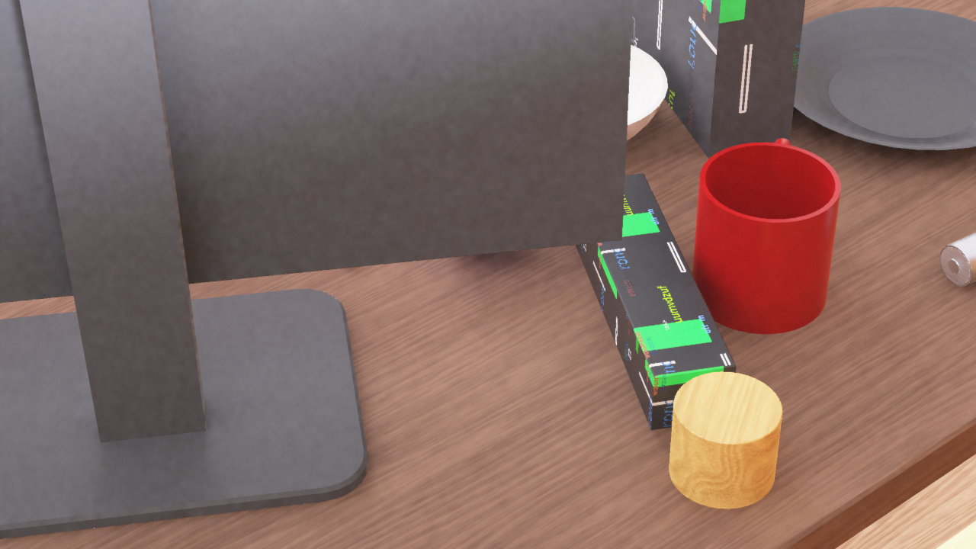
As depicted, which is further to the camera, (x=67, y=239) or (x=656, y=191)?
(x=656, y=191)

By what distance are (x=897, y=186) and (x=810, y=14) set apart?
0.716 feet

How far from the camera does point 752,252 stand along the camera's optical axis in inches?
40.36

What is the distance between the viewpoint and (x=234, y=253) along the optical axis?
949 millimetres

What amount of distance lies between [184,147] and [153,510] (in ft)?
0.606

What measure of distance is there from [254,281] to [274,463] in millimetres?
168

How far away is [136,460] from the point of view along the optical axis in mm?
966

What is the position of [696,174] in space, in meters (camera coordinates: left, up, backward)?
(-0.133, 0.064, -1.185)

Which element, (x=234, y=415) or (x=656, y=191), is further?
(x=656, y=191)

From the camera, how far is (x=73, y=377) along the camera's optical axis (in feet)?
3.339

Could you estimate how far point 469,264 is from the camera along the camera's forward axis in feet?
3.649

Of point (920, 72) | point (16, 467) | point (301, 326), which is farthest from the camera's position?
point (920, 72)

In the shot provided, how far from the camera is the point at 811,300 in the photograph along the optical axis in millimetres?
1055

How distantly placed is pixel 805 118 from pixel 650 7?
0.127 metres

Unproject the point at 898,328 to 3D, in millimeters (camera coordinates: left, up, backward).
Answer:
(-234, -31, -1062)

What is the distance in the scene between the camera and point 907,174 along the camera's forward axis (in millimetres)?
1183

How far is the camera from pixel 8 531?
0.931m
